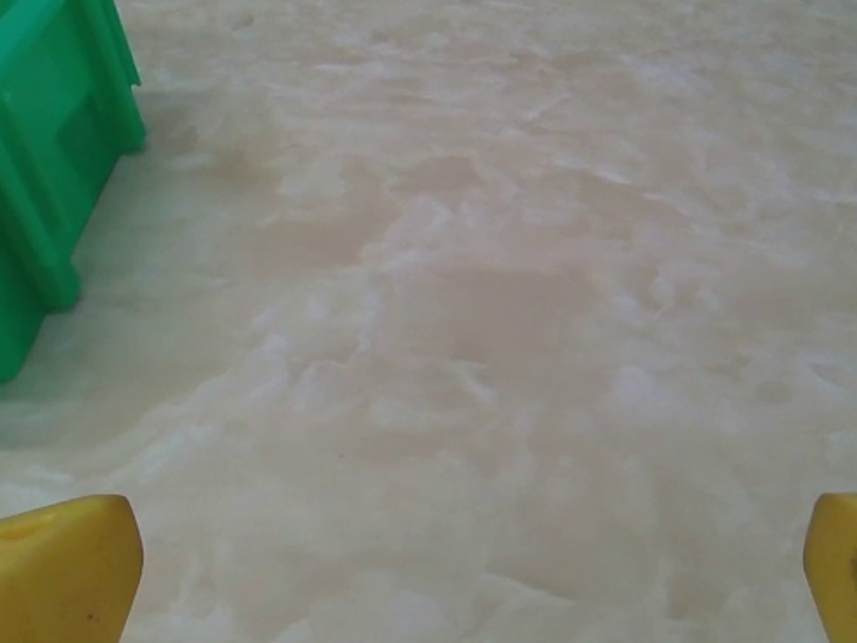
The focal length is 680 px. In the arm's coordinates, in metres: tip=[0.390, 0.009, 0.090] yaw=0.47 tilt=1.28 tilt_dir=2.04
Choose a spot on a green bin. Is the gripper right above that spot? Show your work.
Green bin: pixel (31, 120)
Spot straight below the gripper: below the picture
Error right in the picture ≈ -0.131 m
Error up in the picture ≈ 0.134 m
Picture right, in the arm's axes = (cos(yaw), sin(yaw)) = (cos(0.47), sin(0.47)) = (0.892, 0.453)
Picture up, in the arm's axes = (-sin(yaw), cos(yaw)) = (-0.453, 0.892)
Move = error right × picture right + error up × picture up = -0.131 × (0.892, 0.453) + 0.134 × (-0.453, 0.892) = (-0.178, 0.060) m
New position = tip + move = (0.390, 0.009) + (-0.178, 0.060) = (0.212, 0.069) m
Length of the move = √((-0.178)² + 0.060²) = 0.188 m
Lined up (within 0.02 m)? 0.188 ≥ 0.02, so no
